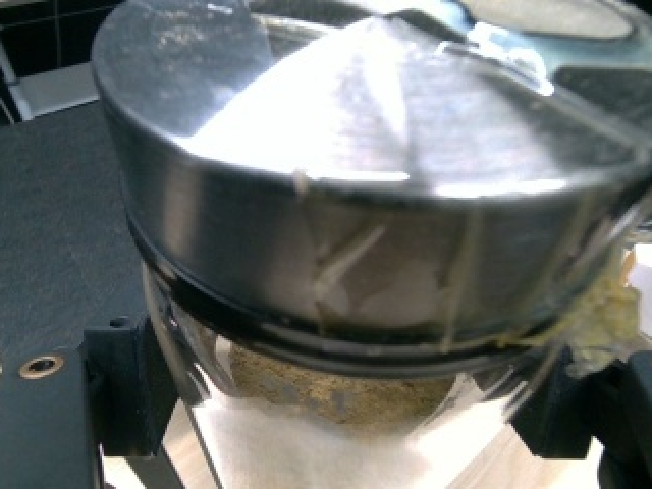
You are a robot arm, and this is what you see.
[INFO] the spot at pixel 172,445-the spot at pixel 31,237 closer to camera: The spot at pixel 31,237.
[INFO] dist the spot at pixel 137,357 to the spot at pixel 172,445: 279 mm.
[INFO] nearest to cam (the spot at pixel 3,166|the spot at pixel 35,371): The spot at pixel 35,371.
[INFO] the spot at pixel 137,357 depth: 72 mm.
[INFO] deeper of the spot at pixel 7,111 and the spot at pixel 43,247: The spot at pixel 7,111.
